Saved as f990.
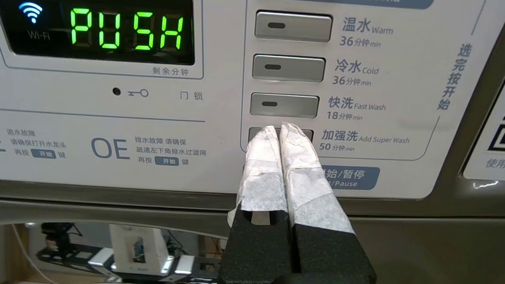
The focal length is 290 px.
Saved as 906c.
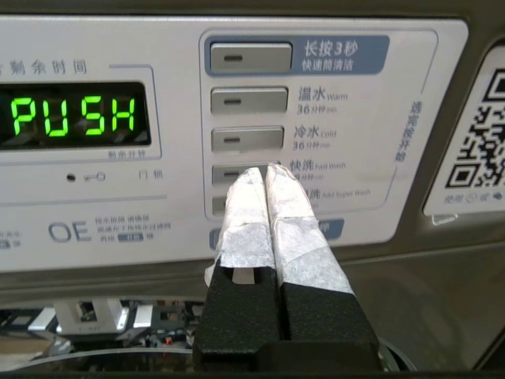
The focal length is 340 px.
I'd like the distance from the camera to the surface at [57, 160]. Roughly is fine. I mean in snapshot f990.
Somewhere near 14 cm.
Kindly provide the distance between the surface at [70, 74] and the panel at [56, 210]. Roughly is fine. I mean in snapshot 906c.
I'd say 6 cm.
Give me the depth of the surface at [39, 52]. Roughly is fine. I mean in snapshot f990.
I'd estimate 12 cm.
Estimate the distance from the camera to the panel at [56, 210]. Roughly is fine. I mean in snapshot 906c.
It's roughly 15 cm from the lens.
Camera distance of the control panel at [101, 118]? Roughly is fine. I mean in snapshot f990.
Somewhere near 13 cm.
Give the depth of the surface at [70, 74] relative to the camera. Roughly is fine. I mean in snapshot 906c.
Its depth is about 12 cm.
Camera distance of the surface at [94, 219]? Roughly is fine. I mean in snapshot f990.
Around 16 cm.
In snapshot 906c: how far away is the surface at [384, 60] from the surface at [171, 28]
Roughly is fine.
Close to 8 cm.
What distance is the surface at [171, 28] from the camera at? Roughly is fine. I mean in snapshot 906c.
Depth: 11 cm.
